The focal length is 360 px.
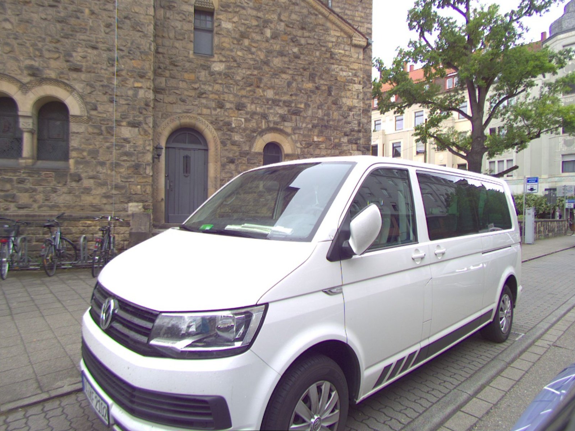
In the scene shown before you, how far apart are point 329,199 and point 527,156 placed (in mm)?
44310

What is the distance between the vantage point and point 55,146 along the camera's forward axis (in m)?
8.35

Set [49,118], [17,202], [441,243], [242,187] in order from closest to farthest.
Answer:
[441,243] < [242,187] < [17,202] < [49,118]

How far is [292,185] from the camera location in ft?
13.3

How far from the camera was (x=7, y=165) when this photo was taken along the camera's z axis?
7.78 metres

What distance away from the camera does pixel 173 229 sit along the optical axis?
3196mm

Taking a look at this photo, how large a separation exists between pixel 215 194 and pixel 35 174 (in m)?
6.79

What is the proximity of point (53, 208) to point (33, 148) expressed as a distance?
4.86 feet

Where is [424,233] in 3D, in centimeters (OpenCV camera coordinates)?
(110, 14, 292)

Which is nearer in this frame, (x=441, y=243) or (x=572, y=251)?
(x=441, y=243)

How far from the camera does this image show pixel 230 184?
3487 millimetres

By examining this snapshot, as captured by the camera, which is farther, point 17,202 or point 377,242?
point 17,202

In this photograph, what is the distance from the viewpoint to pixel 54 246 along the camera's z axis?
6.90m

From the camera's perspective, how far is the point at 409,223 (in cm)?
290

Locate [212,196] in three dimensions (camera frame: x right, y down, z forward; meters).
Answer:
(-0.73, -0.18, 3.43)

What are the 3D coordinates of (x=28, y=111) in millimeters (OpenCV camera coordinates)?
(-5936, -2296, 7867)

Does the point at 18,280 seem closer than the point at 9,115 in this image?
Yes

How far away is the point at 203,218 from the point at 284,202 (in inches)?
41.4

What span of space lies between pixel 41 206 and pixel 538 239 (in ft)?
73.6

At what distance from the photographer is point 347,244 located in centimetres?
324

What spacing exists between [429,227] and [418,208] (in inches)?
8.9

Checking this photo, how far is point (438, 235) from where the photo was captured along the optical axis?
3011mm

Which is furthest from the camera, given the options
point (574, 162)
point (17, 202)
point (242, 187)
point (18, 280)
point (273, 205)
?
point (574, 162)
